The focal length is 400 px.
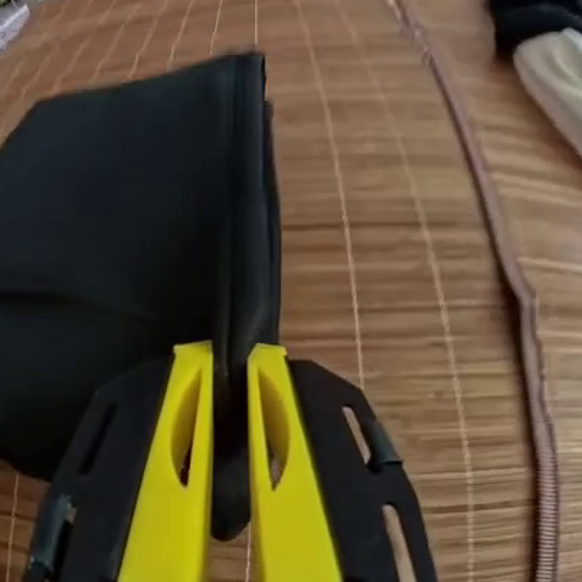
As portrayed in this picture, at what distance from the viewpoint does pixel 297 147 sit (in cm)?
37.9

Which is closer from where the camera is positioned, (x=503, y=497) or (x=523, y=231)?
(x=503, y=497)

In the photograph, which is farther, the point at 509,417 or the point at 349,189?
the point at 349,189

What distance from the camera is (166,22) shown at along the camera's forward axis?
1.965ft

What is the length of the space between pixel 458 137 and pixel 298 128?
6.25 inches

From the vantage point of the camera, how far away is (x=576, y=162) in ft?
1.202

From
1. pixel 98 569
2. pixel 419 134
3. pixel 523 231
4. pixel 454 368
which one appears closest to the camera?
pixel 98 569

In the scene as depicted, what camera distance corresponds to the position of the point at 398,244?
1.028 feet

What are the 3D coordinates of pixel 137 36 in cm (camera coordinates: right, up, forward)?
(-23.6, 43.3, 57.8)

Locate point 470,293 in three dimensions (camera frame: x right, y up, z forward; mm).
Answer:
(133, 2, 287)

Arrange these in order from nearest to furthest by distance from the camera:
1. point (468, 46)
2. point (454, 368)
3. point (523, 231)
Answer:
1. point (454, 368)
2. point (523, 231)
3. point (468, 46)

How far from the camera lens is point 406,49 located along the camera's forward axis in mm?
482

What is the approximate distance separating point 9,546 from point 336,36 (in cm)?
66.9

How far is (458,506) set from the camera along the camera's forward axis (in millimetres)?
209

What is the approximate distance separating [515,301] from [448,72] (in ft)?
1.052

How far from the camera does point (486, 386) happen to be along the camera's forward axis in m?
0.248

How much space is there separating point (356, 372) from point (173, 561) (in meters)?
0.215

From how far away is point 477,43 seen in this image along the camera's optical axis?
50.5 cm

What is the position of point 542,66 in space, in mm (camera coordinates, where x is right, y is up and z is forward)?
(301, 275, 400)

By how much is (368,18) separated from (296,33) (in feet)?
0.399

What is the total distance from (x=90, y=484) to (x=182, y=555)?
0.025m

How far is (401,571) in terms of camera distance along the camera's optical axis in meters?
0.058

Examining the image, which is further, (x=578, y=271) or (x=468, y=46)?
(x=468, y=46)
